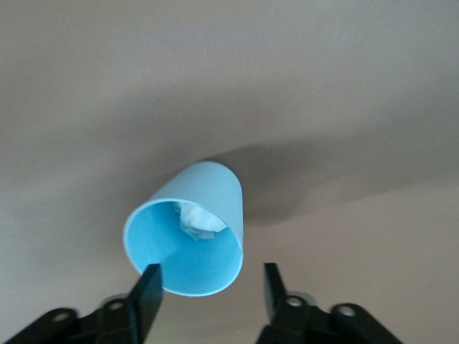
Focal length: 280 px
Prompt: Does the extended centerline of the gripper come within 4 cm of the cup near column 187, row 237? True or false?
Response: true

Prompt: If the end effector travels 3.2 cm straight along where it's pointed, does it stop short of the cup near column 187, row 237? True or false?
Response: true

